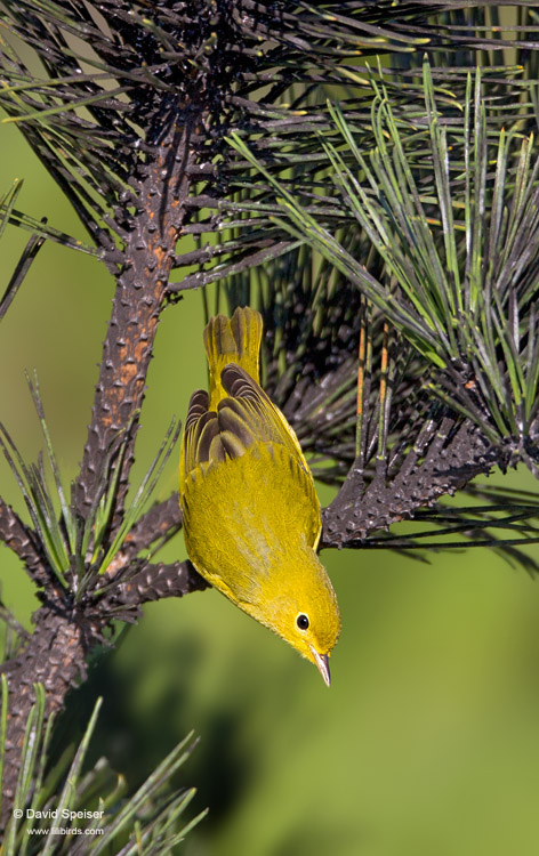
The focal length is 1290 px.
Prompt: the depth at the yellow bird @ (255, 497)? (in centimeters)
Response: 38.4 cm

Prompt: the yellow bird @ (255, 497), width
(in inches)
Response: 1.5 in

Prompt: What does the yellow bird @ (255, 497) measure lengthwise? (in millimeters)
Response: 110 mm

